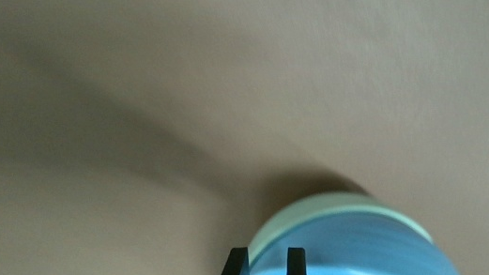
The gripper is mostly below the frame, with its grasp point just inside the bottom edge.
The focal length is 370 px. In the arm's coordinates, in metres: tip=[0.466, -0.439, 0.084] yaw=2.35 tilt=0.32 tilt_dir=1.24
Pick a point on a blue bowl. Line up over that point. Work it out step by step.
Blue bowl: pixel (368, 250)
Where the gripper would land: (255, 176)
Error right in the image ≈ 0.048 m
Error up in the image ≈ 0.000 m
Image right, in the arm's axes = (cos(yaw), sin(yaw)) = (cos(2.35), sin(2.35)) = (-0.703, 0.711)
Image up, in the arm's axes = (-sin(yaw), cos(yaw)) = (-0.711, -0.703)
Move = error right * image right + error up * image up = 0.048 * (-0.703, 0.711) + 0.000 * (-0.711, -0.703) = (-0.034, 0.034) m
Target = tip + move = (0.466, -0.439) + (-0.034, 0.034) = (0.432, -0.405) m
Length of the move = sqrt((-0.034)^2 + 0.034^2) = 0.048 m
Lined up before moving (within 0.02 m)? 0.048 >= 0.02, so no
